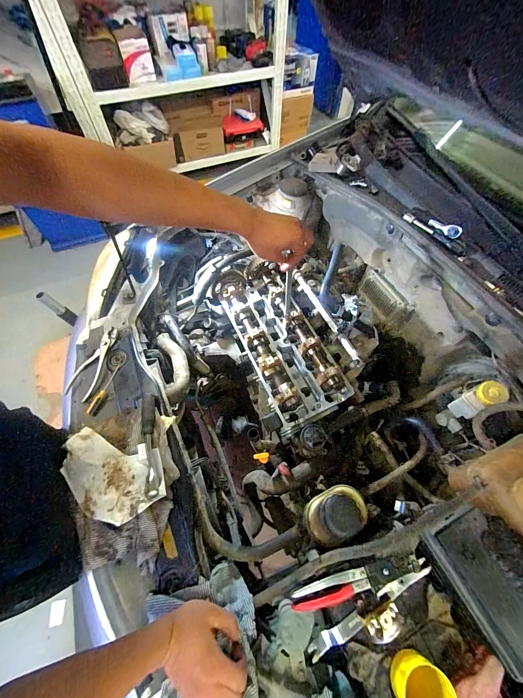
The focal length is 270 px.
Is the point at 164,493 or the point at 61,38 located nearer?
the point at 164,493

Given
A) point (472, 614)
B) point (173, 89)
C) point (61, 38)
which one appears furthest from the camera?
point (173, 89)

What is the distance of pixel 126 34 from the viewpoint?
1.716m

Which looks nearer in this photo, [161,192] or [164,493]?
[161,192]

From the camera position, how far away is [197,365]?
87.2 cm

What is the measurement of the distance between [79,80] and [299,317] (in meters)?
2.184

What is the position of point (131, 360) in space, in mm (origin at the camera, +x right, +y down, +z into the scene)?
(-327, 30, 681)

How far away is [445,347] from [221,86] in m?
2.611

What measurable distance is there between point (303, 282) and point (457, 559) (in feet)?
2.242

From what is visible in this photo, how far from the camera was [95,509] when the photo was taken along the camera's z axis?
51.2cm

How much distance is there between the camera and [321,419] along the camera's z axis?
702mm

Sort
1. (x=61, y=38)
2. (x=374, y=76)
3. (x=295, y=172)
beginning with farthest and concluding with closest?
(x=61, y=38) → (x=295, y=172) → (x=374, y=76)

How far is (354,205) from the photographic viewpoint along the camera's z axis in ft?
2.608

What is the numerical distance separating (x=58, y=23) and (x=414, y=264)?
2.280 m

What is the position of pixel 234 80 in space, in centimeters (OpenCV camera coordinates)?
(-20.1, -203.6, 205.5)

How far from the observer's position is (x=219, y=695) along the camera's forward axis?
1.226 feet

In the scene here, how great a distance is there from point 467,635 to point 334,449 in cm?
36.5

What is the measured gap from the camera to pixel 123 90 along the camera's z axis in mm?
1876

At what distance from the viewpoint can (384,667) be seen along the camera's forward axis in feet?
1.348

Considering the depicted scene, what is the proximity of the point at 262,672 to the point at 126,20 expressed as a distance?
3008 millimetres

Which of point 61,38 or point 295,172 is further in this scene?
point 61,38

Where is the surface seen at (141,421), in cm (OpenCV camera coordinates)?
(-25.9, 15.6, 58.4)

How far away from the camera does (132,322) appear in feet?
2.477
